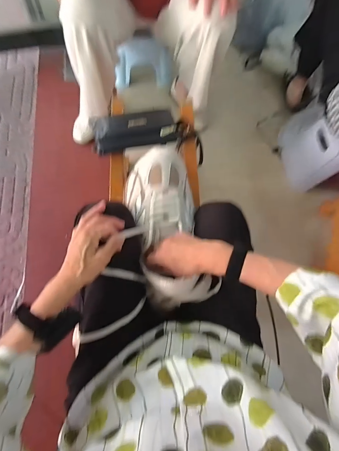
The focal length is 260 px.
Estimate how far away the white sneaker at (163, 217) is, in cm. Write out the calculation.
Opposite edges: (150, 149), (199, 302)
Actual size across the view ~ 32.3 cm
Size in the image = sqrt((199 - 150)**2 + (302 - 149)**2) = 161 px
Depth = focal length * actual size / size in the image = 260 * 32.3 / 161 = 52.2 cm
